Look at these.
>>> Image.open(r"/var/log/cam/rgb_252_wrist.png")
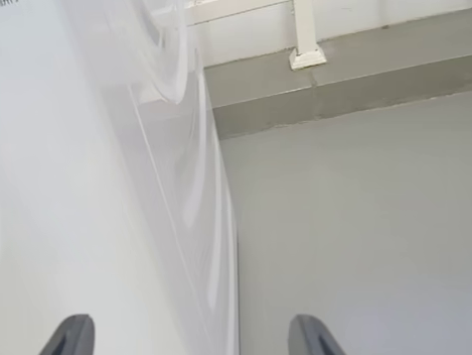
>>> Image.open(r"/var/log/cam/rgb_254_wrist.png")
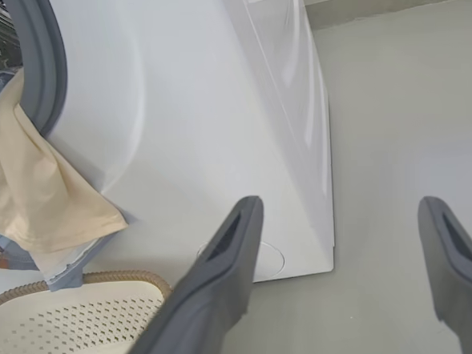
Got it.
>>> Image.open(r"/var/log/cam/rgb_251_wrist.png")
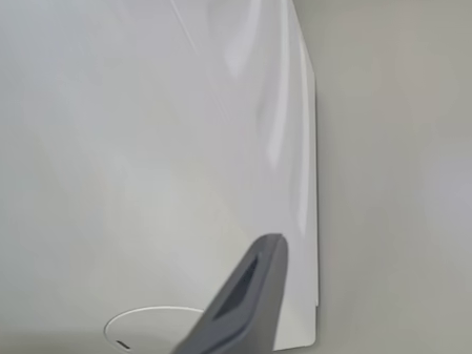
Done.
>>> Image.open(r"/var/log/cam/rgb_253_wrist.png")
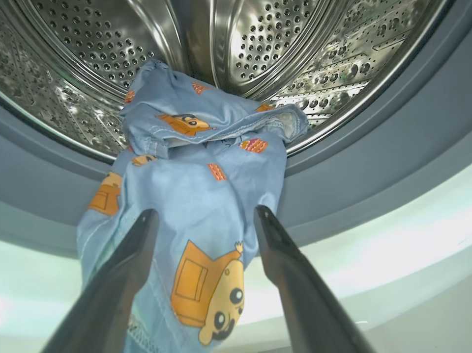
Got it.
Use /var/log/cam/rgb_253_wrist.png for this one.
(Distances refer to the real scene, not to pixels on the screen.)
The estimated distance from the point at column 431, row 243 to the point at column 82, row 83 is 0.487 metres.
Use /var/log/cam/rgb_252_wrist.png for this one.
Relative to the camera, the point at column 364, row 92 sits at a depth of 0.985 metres.
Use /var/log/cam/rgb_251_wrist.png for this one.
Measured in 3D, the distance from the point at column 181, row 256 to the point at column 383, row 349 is 0.212 metres.
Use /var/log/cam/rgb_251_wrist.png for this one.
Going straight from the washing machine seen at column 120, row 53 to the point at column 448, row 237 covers 0.380 metres.
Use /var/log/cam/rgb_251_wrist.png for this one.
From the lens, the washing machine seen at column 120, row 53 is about 0.249 metres away.
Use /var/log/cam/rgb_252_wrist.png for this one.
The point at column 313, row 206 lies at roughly 0.789 metres from the camera.
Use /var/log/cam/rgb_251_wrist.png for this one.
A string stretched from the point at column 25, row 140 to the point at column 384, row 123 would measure 0.449 metres.
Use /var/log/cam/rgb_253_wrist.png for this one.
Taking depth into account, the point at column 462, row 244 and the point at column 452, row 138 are 0.103 metres apart.
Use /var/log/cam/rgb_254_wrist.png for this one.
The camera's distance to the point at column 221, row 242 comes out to 0.084 metres.
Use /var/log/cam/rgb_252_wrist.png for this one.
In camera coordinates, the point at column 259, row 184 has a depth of 0.878 metres.
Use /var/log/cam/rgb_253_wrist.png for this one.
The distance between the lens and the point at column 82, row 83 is 0.372 metres.
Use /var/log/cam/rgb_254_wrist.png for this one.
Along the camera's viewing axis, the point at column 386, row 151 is 0.626 metres out.
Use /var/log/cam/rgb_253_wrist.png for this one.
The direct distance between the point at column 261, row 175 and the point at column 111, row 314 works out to 0.123 metres.
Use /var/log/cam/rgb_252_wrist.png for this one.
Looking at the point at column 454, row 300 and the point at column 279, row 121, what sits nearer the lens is the point at column 454, row 300.
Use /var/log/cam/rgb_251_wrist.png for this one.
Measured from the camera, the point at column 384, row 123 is 0.634 metres away.
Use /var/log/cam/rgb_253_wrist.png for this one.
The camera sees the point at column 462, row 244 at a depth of 0.189 metres.
